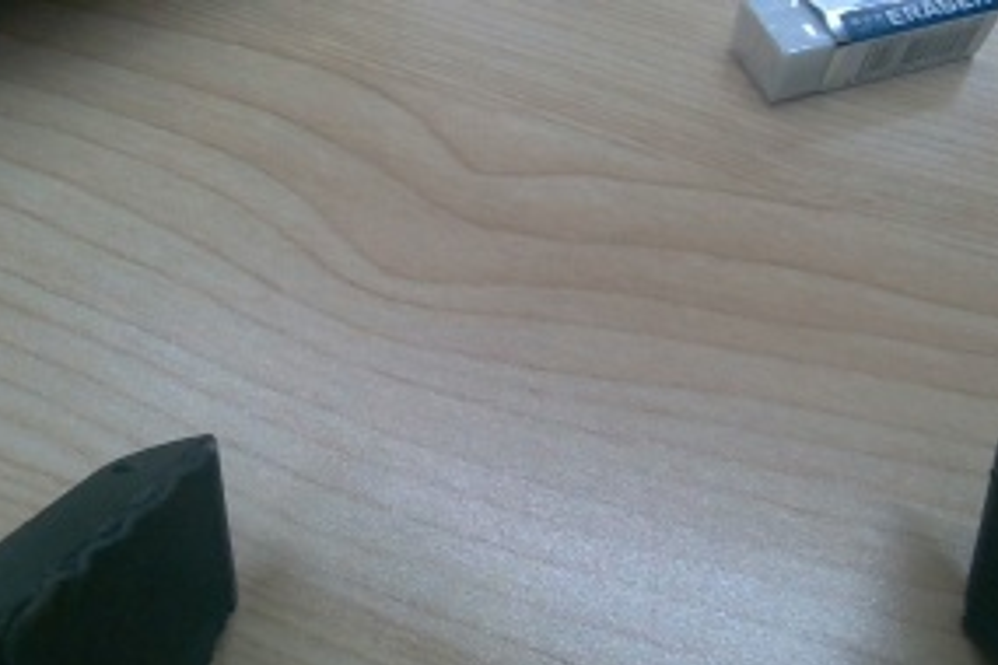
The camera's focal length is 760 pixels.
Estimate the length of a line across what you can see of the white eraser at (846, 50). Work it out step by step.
Physical size ≈ 4.5 cm
Edges: (733, 50), (975, 50)
Apparent size = 975 - 733 = 242 px
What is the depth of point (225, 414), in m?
0.109
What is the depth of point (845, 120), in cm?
13.4
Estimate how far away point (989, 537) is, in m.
0.079
